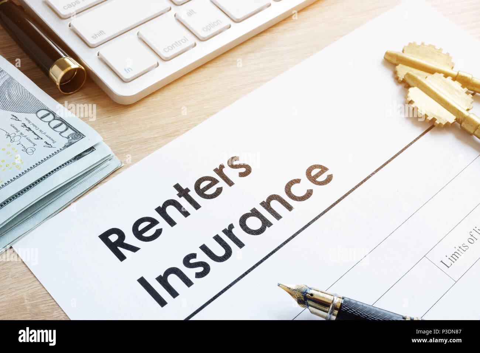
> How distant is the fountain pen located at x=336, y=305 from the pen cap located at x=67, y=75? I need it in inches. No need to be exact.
About 5 in.
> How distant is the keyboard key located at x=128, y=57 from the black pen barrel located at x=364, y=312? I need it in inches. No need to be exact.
About 5 in.
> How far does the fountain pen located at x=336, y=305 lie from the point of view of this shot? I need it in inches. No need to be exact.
About 8 in.
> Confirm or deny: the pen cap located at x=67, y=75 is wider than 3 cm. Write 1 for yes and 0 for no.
0
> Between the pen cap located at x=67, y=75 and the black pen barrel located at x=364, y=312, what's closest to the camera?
The black pen barrel.
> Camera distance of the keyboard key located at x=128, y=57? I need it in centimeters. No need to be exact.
About 23 cm.
